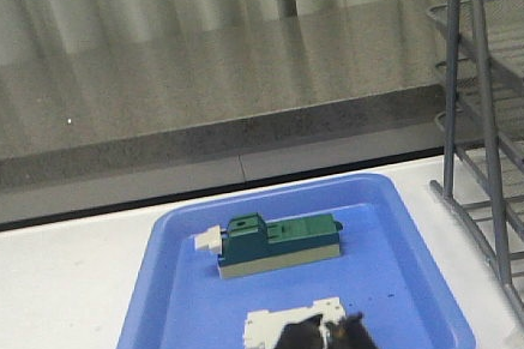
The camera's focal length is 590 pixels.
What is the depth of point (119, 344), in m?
0.461
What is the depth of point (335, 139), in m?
0.722
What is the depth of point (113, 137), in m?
0.701
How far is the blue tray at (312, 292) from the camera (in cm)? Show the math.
Physical span ≈ 26.0 cm
Edge pixels: (123, 330), (437, 268)
Span in pixels = sqrt((437 - 123)^2 + (330 - 268)^2) = 320 px
Depth = focal length * physical span / span in pixels = 590 * 26.0 / 320 = 47.9 cm
